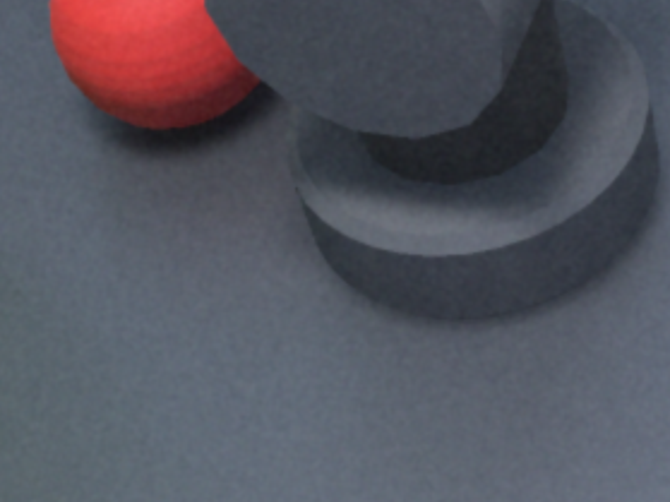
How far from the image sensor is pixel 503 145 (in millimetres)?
546

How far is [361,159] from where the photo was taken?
568mm

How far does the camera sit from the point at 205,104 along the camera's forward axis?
616 millimetres

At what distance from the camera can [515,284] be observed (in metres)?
0.553

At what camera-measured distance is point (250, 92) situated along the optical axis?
2.125 feet

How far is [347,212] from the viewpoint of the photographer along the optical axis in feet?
1.826
